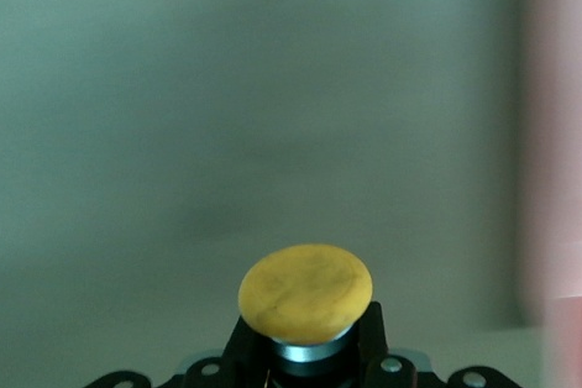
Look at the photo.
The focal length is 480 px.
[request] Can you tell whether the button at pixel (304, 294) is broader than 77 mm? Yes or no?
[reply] no
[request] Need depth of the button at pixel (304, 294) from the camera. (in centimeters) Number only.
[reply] 15.1
